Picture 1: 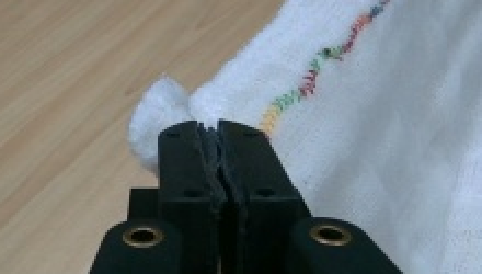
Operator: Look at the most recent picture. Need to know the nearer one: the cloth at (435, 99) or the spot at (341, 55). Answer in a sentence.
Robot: Of the spot at (341, 55) and the cloth at (435, 99), the one nearer the lens is the spot at (341, 55).
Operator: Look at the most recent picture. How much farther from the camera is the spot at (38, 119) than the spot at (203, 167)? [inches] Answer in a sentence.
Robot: Taking the spot at (203, 167) as the reference, the spot at (38, 119) is farther away by 7.5 inches.
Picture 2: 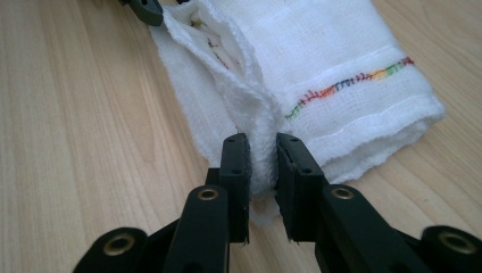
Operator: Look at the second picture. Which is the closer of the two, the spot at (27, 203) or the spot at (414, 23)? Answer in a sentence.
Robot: In the comparison between the spot at (27, 203) and the spot at (414, 23), the closer to the camera is the spot at (27, 203).
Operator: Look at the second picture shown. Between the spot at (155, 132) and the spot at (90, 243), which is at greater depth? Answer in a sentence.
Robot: Between the spot at (155, 132) and the spot at (90, 243), the object deeper in the scene is the spot at (155, 132).
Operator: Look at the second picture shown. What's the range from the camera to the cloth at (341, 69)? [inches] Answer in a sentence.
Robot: The depth of the cloth at (341, 69) is 5.2 inches.
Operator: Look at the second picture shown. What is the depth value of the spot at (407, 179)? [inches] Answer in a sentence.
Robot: Looking through the camera, the spot at (407, 179) is about 5.2 inches away.
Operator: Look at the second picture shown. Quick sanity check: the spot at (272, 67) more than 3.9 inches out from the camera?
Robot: Yes
